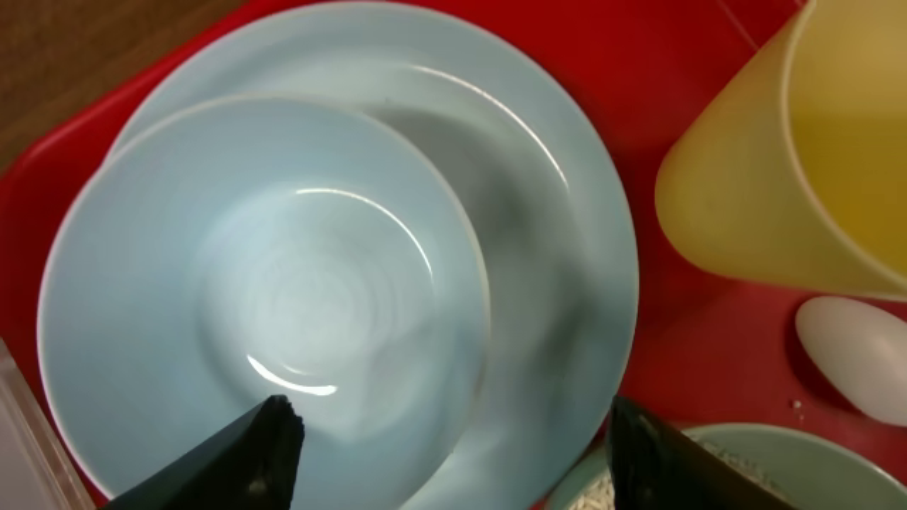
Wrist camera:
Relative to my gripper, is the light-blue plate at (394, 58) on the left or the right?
Left.
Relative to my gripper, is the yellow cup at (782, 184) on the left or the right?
Right.
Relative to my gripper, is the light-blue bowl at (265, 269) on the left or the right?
Left.
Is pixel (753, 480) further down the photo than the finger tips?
Yes.
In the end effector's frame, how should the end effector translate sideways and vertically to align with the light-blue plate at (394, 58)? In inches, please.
Left: 0.8 in / up: 2.5 in.
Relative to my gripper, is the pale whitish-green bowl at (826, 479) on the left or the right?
Right.
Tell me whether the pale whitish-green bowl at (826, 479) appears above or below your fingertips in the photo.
Below.
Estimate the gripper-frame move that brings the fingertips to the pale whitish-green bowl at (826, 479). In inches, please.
Right: 4.1 in / down: 1.5 in / forward: 0.6 in.
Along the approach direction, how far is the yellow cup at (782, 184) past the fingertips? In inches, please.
0.6 in.
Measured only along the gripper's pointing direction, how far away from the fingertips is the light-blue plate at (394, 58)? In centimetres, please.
10.9 cm.
